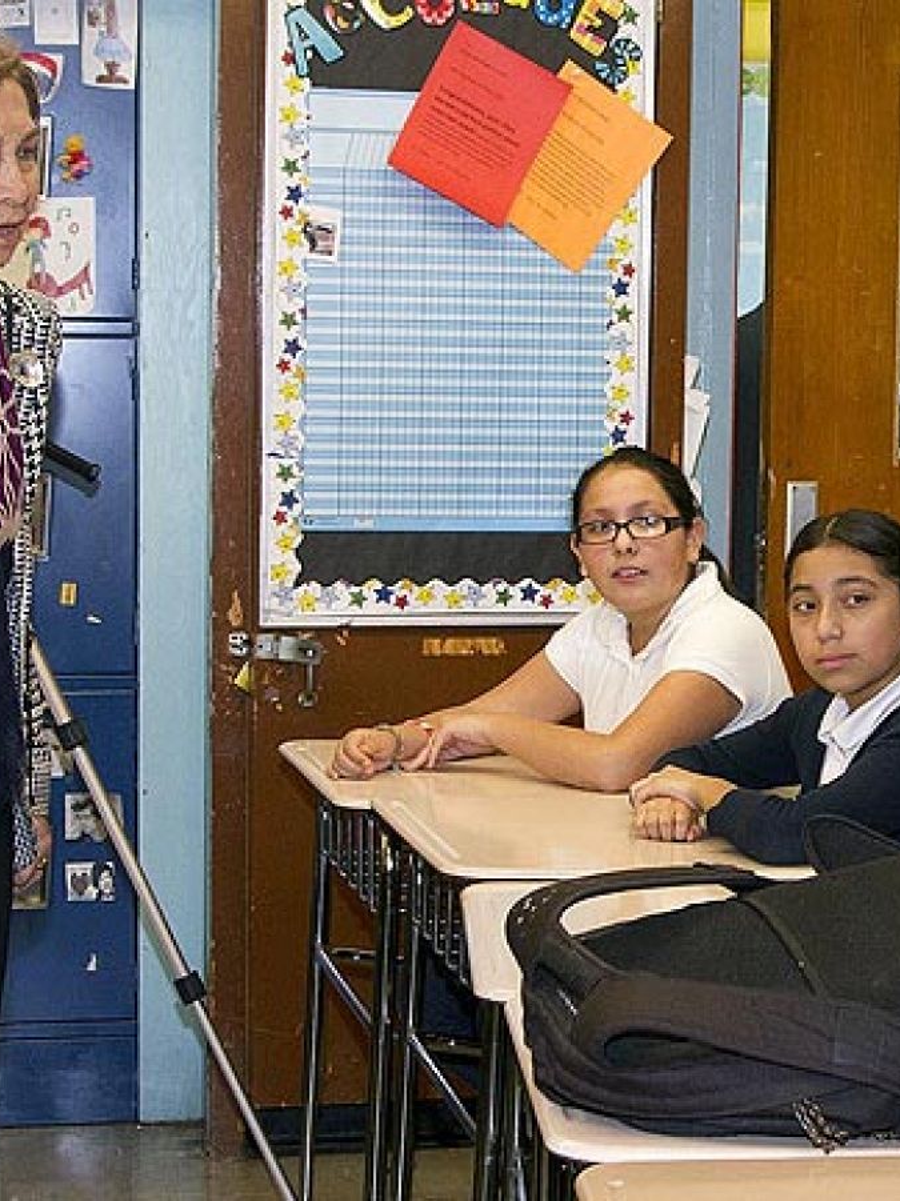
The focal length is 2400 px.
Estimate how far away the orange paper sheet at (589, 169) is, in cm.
425.8
